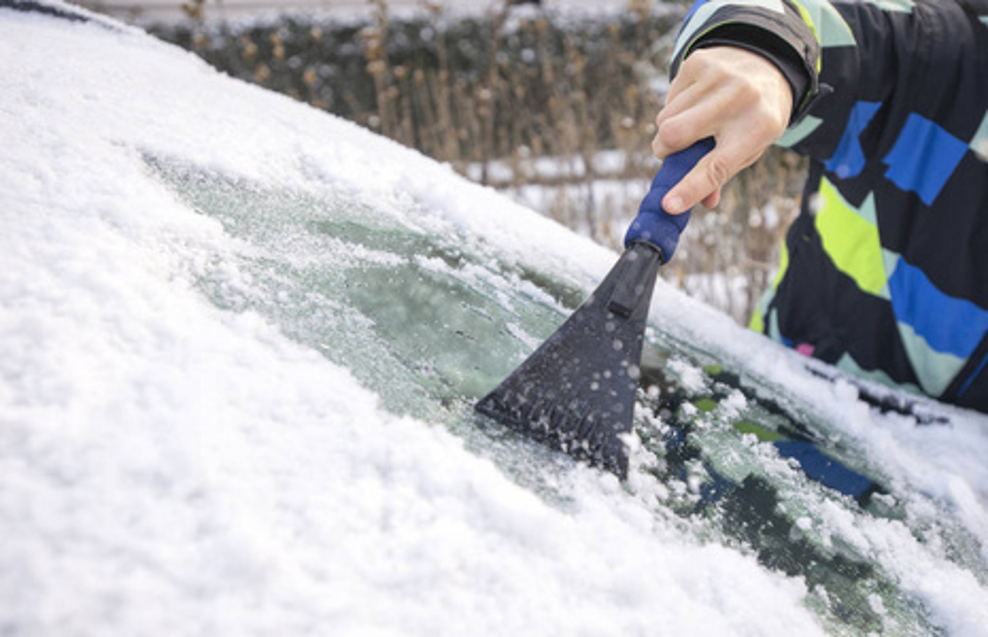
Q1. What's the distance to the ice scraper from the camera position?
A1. Approx. 515 millimeters.

